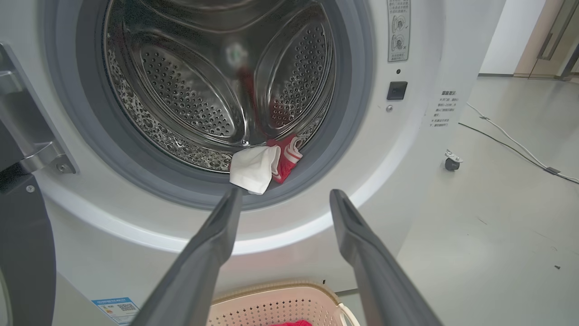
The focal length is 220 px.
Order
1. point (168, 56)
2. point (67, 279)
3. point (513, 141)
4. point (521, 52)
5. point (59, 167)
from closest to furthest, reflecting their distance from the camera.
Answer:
point (59, 167) → point (67, 279) → point (168, 56) → point (513, 141) → point (521, 52)

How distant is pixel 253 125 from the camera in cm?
63.3

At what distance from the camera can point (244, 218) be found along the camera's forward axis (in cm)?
34.1

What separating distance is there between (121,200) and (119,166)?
5.5 cm

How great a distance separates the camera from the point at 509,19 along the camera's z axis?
2.14m

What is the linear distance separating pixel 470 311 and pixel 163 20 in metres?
0.95

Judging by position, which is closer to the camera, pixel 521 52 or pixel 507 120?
pixel 507 120

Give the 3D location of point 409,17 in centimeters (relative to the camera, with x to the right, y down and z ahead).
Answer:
(12.3, -16.5, 21.5)

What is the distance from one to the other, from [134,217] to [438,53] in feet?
1.40

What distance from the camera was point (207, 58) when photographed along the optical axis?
0.52m

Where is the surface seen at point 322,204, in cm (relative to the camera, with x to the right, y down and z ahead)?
(5.2, 4.1, 34.8)

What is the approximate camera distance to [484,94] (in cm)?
199.0

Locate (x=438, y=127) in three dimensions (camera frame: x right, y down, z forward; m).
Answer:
(0.192, -0.066, 0.279)

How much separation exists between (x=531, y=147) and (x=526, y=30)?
217.2cm

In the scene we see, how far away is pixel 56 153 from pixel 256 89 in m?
0.43

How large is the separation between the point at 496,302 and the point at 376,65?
0.65 m

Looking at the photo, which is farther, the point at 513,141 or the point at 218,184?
the point at 513,141

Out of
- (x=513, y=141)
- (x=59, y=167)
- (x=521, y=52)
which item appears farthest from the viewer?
(x=521, y=52)

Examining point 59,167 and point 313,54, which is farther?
point 313,54

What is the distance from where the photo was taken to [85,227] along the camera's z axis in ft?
0.90

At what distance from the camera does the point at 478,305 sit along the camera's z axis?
50.7cm

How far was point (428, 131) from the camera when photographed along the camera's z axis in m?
0.28

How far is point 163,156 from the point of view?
0.33 metres
